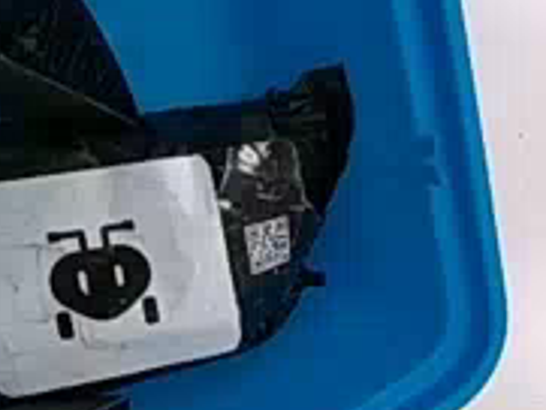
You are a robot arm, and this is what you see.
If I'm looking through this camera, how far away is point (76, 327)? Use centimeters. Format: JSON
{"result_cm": 16.7}
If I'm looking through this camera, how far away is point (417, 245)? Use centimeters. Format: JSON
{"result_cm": 18.4}
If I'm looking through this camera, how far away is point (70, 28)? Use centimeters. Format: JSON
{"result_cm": 14.9}
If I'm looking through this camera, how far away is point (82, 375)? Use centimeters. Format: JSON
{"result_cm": 16.9}
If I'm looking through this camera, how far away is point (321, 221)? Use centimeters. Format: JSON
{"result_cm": 19.9}
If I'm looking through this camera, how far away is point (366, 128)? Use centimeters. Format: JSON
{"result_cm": 18.5}
